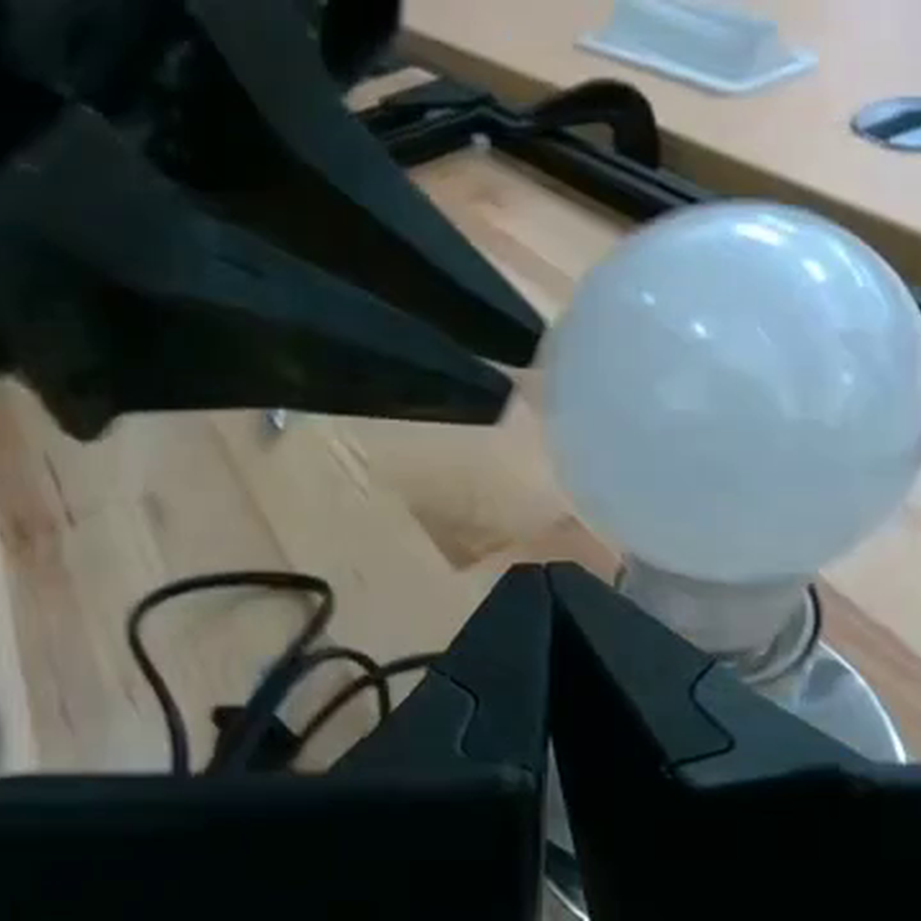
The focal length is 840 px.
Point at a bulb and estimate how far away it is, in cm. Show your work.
Pixel: (738, 354)
Edge pixels: (739, 203), (739, 582)
Size in pixels = 582 - 203 = 379 px
Actual size ≈ 5.4 cm
Depth = focal length * actual size / size in pixels = 840 * 5.4 / 379 = 12.0 cm
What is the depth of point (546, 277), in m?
0.416
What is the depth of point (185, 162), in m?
0.156
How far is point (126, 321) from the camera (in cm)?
13.2
